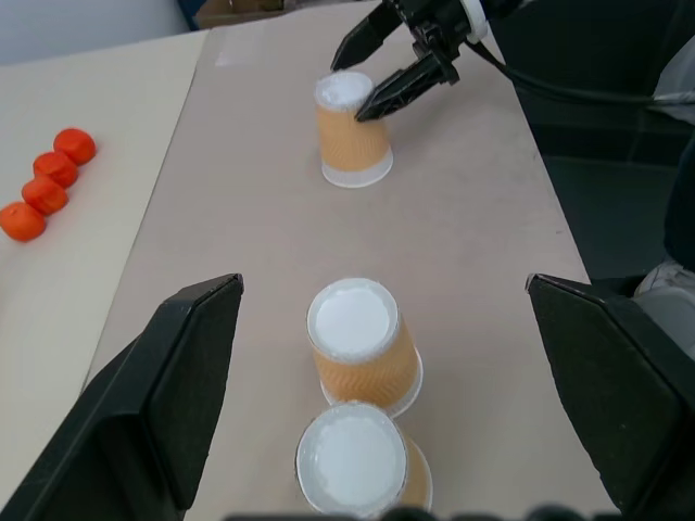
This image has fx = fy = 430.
### Can you tell how far the surface at 604,421 is from the camera?
(a) 7.4 cm
(b) 4.9 cm
(c) 11.2 cm
(a) 7.4 cm

### The surface at 546,234 and the surface at 224,353: which one is nearer to the camera?
(a) the surface at 224,353
(b) the surface at 546,234
(a) the surface at 224,353

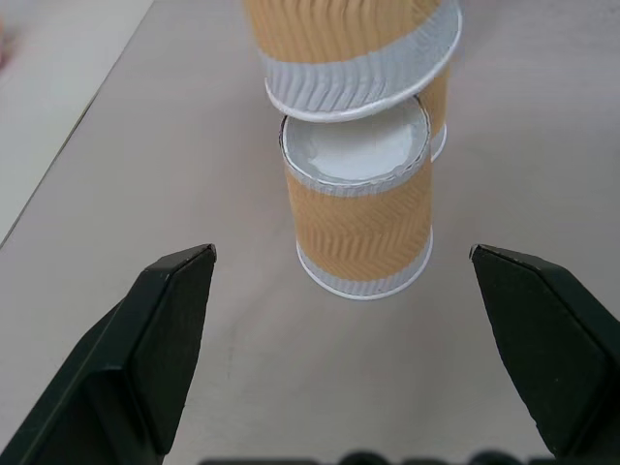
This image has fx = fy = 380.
### Can you tell how far the surface at 372,152 is from the camera?
(a) 13.7 cm
(b) 34.5 cm
(c) 21.7 cm
(a) 13.7 cm

### The surface at 335,235 and the surface at 330,49: which one is nearer to the camera?
(a) the surface at 330,49
(b) the surface at 335,235
(a) the surface at 330,49

